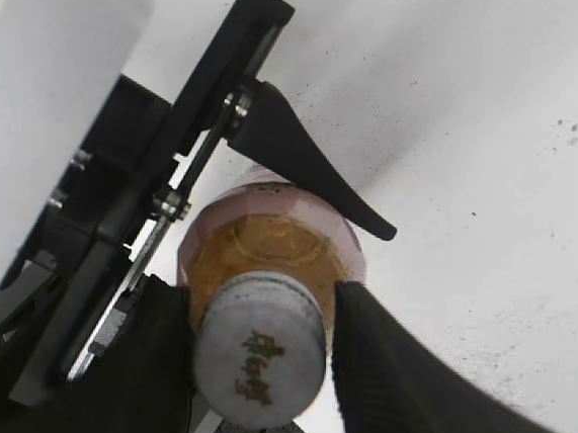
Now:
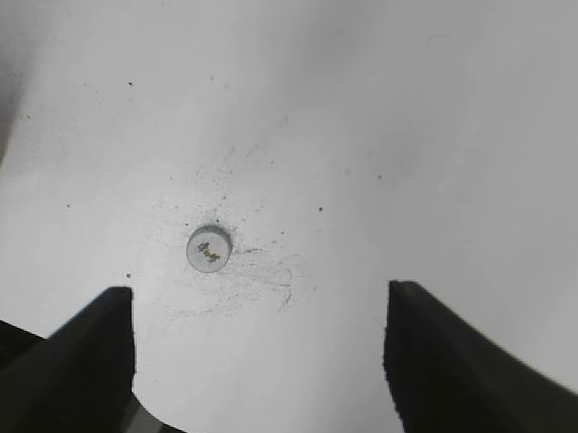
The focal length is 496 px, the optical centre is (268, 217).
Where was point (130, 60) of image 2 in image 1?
[487, 193]
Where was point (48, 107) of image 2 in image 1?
[386, 208]
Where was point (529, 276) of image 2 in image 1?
out of view
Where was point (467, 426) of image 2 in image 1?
on the gripper
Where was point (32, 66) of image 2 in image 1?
[392, 166]
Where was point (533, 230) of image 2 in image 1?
out of view
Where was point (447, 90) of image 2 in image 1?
out of view
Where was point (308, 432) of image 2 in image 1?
out of view
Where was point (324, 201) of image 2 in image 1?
out of view
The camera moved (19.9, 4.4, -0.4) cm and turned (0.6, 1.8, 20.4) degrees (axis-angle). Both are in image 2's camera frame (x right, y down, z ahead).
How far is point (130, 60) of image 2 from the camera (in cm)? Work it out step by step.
Same point in image 1: (487, 193)
Lens distortion: small
Corrected for the turn = (487, 193) rotated by (-0.6, -1.8, -20.4) degrees = (448, 127)
Disparity in x = 448 − 130 = 318 px
Pixels from centre = 448 − 268 = 180 px
Depth = (focal length × move right − pixels from centre × move ahead) / disparity = (496 × 19.9 − 180 × (-0.4)) / 318 = (9870.4 − (-72)) / 318 = 9942.4 / 318 = 31.3 cm
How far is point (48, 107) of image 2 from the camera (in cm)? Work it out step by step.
Same point in image 1: (386, 208)
Lens distortion: small
Corrected for the turn = (386, 208) rotated by (-0.6, -1.8, -20.4) degrees = (360, 176)
Disparity in x = 360 − 48 = 312 px
Pixels from centre = 360 − 268 = 92 px
Depth = (focal length × move right − pixels from centre × move ahead) / disparity = (496 × 19.9 − 92 × (-0.4)) / 312 = (9870.4 − (-36.8)) / 312 = 9907.2 / 312 = 31.8 cm
